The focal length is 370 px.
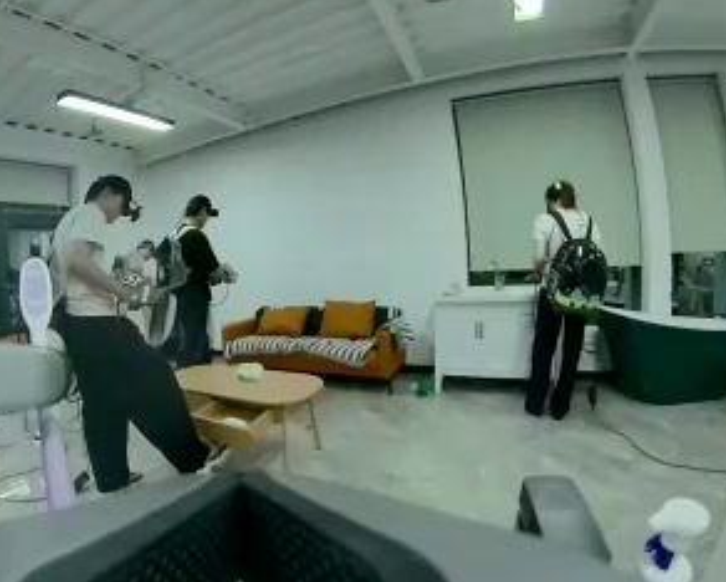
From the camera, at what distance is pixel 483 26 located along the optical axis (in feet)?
8.869

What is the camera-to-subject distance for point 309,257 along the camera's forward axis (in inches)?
153.51

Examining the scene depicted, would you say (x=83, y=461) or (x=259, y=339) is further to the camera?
(x=259, y=339)

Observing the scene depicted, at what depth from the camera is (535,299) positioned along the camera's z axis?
2881 mm

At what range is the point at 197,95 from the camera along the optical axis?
2983mm

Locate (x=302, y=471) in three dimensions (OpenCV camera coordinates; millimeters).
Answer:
(-281, 952, 1875)

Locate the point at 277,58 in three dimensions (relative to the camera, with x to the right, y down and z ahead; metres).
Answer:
(-0.612, -1.944, 2.802)

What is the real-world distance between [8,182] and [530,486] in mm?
4908

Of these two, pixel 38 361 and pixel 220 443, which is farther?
pixel 220 443

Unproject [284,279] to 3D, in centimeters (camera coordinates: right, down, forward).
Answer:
(-82.3, -12.0, 398.6)

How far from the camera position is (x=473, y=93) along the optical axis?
3.361 metres

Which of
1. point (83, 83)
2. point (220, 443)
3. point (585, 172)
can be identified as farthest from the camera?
point (585, 172)

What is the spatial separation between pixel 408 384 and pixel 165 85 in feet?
10.844

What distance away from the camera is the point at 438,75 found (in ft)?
10.359

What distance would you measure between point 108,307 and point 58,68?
7.669 feet

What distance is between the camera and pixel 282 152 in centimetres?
388.2

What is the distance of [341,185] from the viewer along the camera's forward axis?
376.0cm

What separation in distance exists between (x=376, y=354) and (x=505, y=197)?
5.882ft

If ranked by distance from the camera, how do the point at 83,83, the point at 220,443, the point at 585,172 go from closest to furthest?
the point at 220,443 < the point at 83,83 < the point at 585,172

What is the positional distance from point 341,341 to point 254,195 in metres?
1.953

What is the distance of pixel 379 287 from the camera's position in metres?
3.737

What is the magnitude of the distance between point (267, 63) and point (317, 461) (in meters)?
3.064
